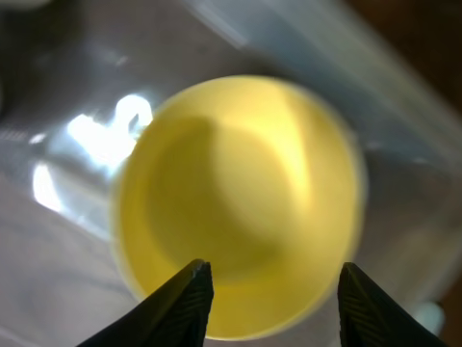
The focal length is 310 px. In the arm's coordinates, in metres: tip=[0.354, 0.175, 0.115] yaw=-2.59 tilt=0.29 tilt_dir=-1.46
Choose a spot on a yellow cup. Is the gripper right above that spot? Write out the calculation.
Yellow cup: at (239, 188)
Spot straight below the gripper: (252, 207)
Gap right in the picture ~ -0.007 m
Gap up in the picture ~ 0.011 m
Picture right, in the arm's axes = (cos(yaw), sin(yaw)) = (cos(-2.59), sin(-2.59)) = (-0.852, -0.524)
Picture up, in the arm's axes = (-sin(yaw), cos(yaw)) = (0.524, -0.852)
Move = gap right * picture right + gap up * picture up = -0.007 * (-0.852, -0.524) + 0.011 * (0.524, -0.852) = (0.012, -0.006) m
Goal = tip + move = (0.354, 0.175) + (0.012, -0.006) = (0.366, 0.169) m
Distance to move = sqrt(0.012**2 + (-0.006)**2) = 0.013 m
Lined up (within 0.02 m)? 0.013 < 0.02, so yes
